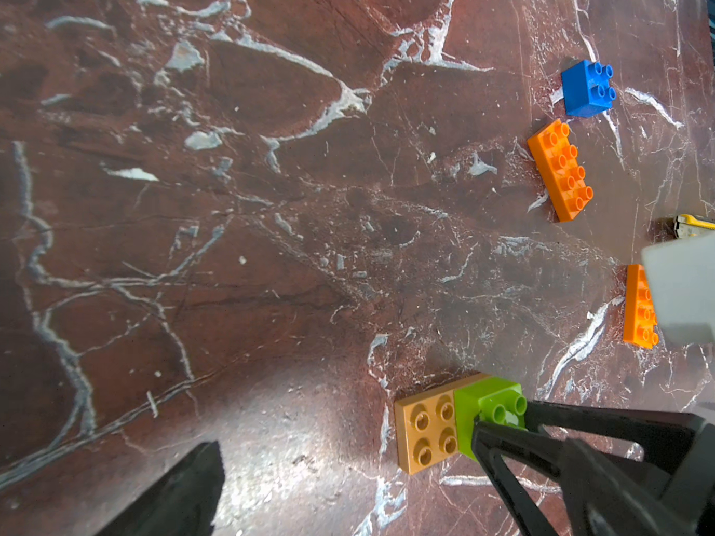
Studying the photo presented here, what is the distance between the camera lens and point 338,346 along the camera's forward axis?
16.9cm

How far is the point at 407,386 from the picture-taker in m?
0.185

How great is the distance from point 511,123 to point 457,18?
7.2 cm

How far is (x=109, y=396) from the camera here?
132 mm

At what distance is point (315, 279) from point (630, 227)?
30.2 cm

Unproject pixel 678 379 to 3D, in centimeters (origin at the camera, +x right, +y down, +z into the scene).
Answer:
(32.5, 10.5, 32.5)

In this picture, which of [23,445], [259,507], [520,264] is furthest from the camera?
[520,264]

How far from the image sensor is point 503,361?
0.217 metres

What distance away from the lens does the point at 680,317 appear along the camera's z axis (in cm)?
9.8

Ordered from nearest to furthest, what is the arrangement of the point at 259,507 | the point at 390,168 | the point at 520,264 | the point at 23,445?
1. the point at 23,445
2. the point at 259,507
3. the point at 390,168
4. the point at 520,264

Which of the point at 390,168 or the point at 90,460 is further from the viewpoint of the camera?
the point at 390,168

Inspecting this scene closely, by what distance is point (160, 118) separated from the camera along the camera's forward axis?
142 mm

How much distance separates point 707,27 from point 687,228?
30.4 centimetres

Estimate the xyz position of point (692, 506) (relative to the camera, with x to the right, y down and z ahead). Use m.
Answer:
(0.097, 0.064, 0.093)

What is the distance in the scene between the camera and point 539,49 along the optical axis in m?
0.249

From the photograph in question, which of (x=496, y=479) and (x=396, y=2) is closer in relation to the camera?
(x=496, y=479)

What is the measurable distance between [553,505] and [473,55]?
28.9cm

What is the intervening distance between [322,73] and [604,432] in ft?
0.678

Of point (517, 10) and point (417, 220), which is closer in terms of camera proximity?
point (417, 220)

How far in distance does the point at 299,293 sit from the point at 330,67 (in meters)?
0.106

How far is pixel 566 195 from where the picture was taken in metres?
0.240

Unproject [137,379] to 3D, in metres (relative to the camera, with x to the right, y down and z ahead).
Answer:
(-0.079, 0.038, 0.136)

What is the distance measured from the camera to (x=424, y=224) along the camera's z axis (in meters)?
0.194
